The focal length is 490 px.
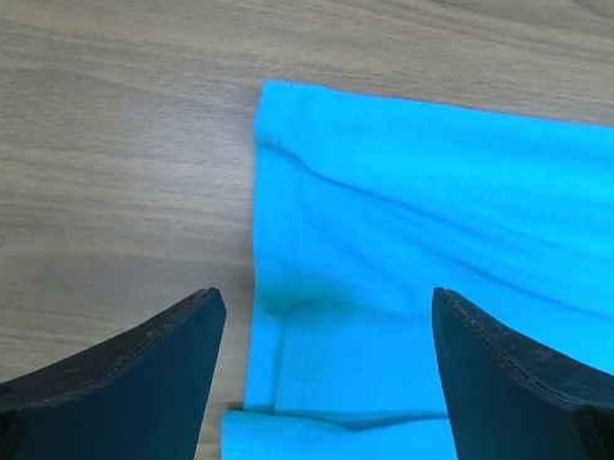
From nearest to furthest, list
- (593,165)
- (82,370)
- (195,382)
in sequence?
(82,370)
(195,382)
(593,165)

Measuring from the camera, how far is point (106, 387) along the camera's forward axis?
81 mm

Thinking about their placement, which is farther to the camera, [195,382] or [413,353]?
[413,353]

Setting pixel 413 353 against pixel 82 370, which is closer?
pixel 82 370

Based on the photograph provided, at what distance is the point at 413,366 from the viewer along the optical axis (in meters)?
0.215

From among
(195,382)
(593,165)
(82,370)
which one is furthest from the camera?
(593,165)

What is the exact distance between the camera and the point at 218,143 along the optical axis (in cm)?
21.4

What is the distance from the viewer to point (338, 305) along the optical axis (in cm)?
21.5

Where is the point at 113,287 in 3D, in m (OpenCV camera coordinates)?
(-0.084, 0.025, 0.219)

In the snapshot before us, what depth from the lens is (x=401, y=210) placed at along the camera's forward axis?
0.212 metres

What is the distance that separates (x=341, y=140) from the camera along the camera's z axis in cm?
21.0

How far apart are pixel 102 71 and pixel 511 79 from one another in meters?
0.177

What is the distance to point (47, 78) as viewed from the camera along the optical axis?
21.5 centimetres

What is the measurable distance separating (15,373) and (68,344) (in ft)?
0.089

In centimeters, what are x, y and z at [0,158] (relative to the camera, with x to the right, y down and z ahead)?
(-13.0, -3.0, 21.7)

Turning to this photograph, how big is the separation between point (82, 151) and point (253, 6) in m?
0.096

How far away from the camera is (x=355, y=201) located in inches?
8.35

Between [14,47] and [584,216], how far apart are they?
257 mm

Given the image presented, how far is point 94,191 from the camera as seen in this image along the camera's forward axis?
21.7 cm

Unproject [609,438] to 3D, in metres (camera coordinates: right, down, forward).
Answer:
(0.033, 0.023, 0.049)

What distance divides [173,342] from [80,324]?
0.130 metres

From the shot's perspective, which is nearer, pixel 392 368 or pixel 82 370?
pixel 82 370

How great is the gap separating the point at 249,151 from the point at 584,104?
15.1 centimetres
